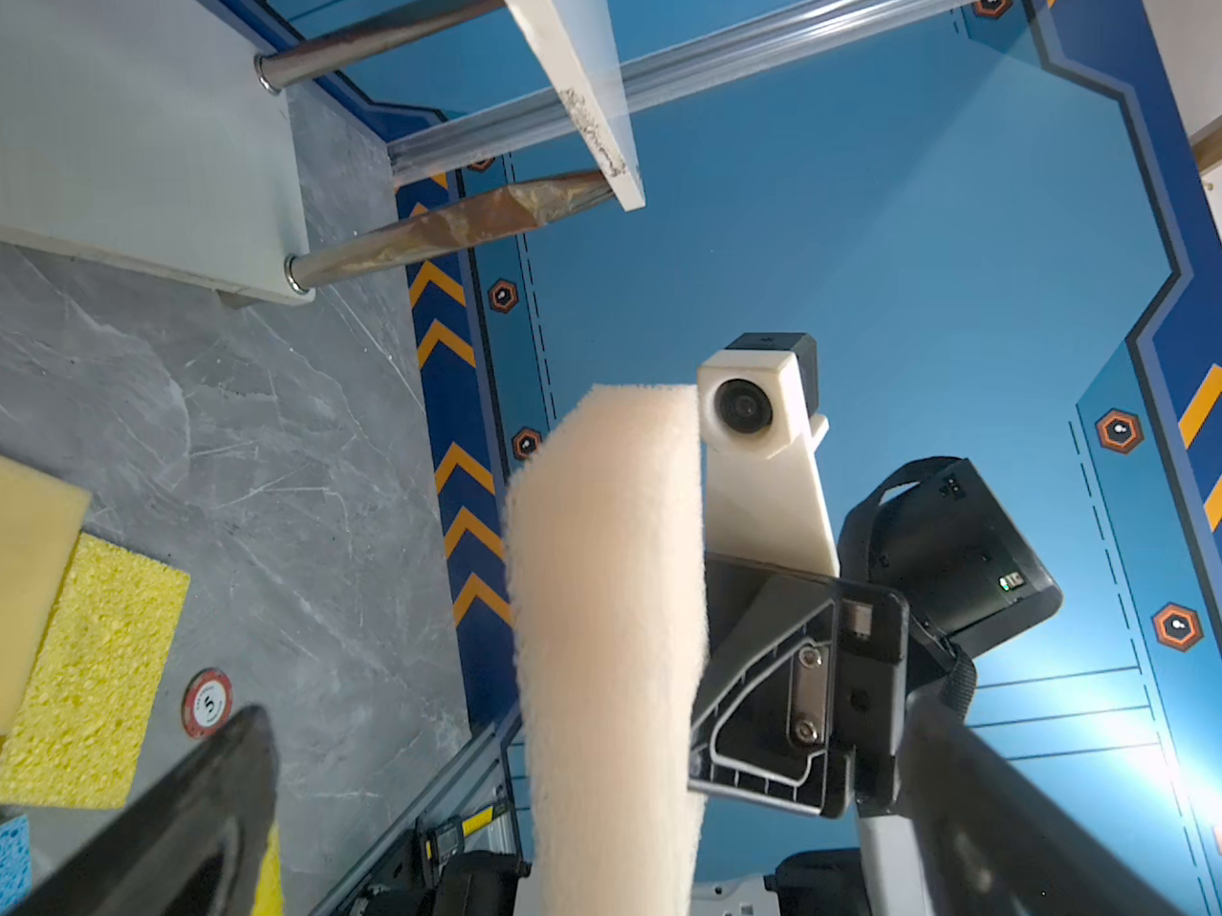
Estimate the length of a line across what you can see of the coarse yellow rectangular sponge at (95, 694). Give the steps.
Actual size ≈ 6.9 cm
Edges: (32, 670), (149, 715)
Size in the image = √((149 - 32)² + (715 - 670)²) = 125 px
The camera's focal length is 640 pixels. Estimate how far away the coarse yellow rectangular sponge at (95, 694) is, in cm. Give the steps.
Distance from the camera = focal length × actual size / size in the image = 640 × 6.9 / 125 = 35.3 cm
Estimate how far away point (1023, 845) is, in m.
0.07
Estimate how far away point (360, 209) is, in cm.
76.3
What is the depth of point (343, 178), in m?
0.74
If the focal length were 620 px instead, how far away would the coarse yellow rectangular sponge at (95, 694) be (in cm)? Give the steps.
Distance from the camera = focal length × actual size / size in the image = 620 × 6.9 / 125 = 34.2 cm
